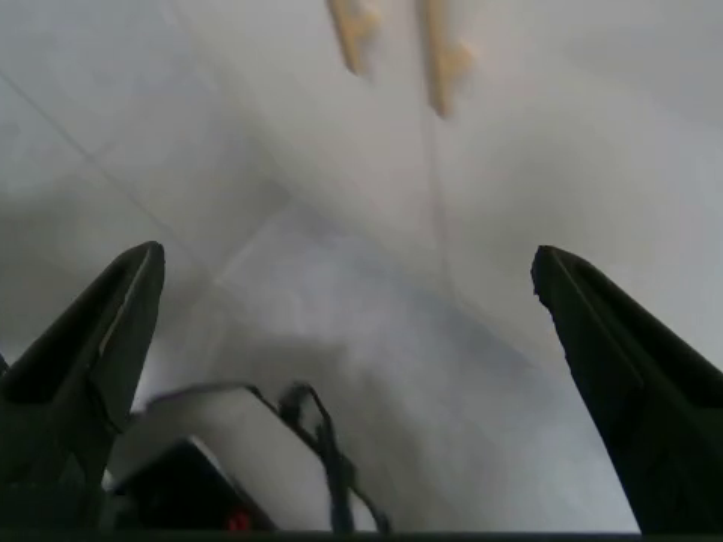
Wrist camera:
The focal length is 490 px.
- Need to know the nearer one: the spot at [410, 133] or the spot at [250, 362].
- the spot at [410, 133]
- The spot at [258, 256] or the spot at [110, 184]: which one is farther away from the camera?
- the spot at [258, 256]
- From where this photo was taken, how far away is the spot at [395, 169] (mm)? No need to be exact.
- 561 mm
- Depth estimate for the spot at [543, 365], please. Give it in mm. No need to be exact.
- 775 mm
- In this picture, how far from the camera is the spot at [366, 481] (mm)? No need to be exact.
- 775 mm
